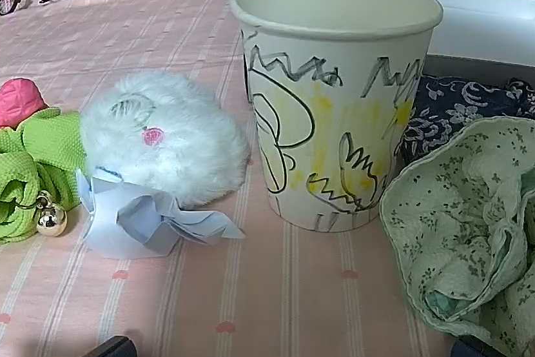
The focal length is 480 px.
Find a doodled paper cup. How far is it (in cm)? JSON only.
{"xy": [333, 48], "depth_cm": 13.5}
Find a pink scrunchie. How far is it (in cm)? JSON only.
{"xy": [18, 97], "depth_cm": 19.6}
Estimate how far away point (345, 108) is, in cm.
15.1
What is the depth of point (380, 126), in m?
0.161
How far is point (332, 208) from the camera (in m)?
0.186
